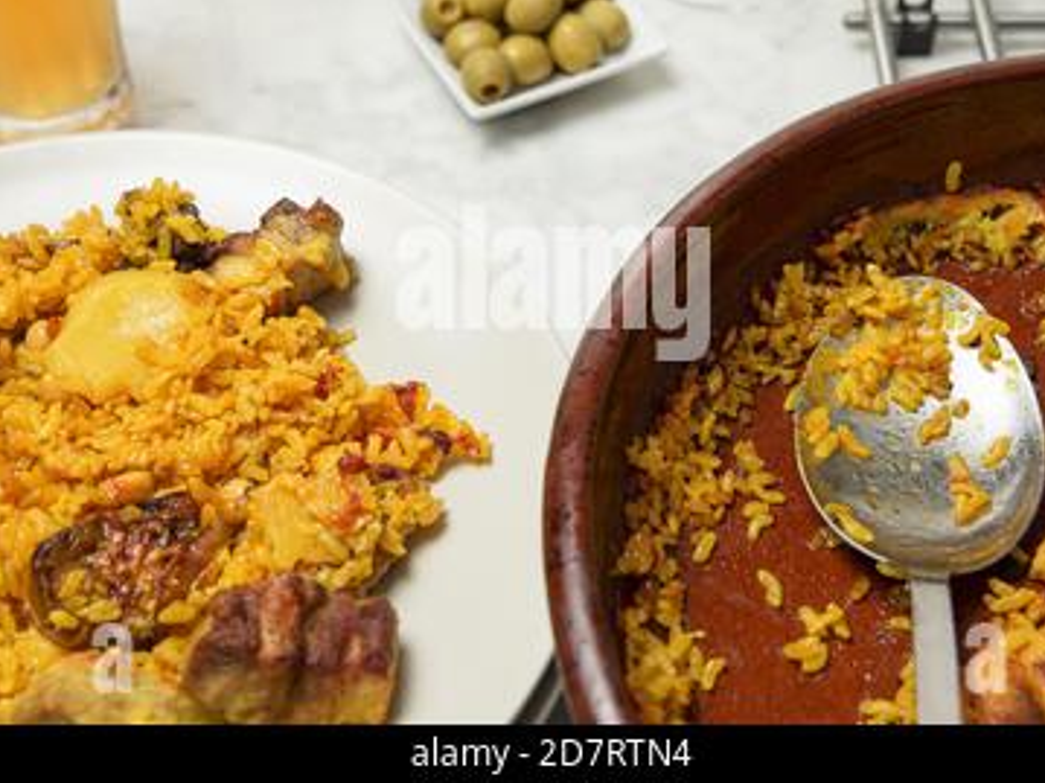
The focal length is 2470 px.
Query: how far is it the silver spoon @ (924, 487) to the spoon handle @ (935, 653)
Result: 61mm
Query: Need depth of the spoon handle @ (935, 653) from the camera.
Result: 680mm
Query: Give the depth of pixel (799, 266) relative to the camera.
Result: 758mm
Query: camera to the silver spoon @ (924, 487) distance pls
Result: 724mm
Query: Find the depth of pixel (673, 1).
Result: 1039mm
